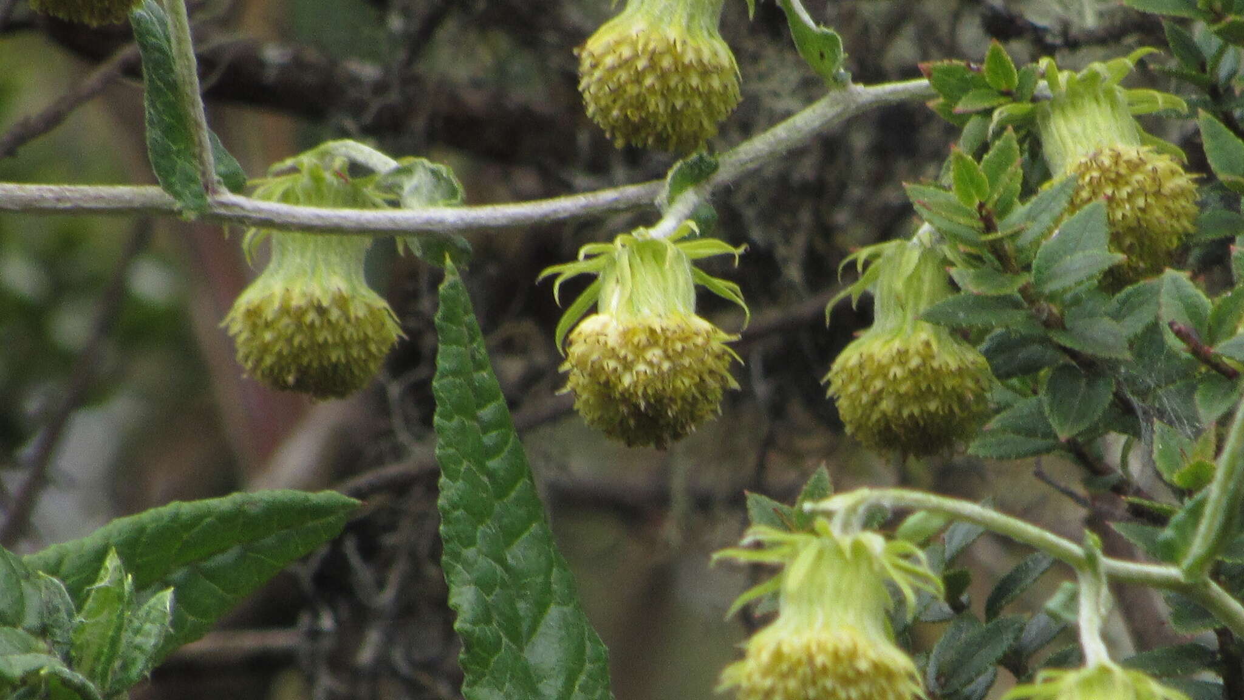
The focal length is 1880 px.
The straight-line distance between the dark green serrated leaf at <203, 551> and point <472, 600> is 2.8 centimetres.
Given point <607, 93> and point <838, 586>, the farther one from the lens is point <607, 93>.
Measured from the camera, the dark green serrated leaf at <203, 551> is 18.2 centimetres away.
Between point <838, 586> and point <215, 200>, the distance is 7.2 centimetres.
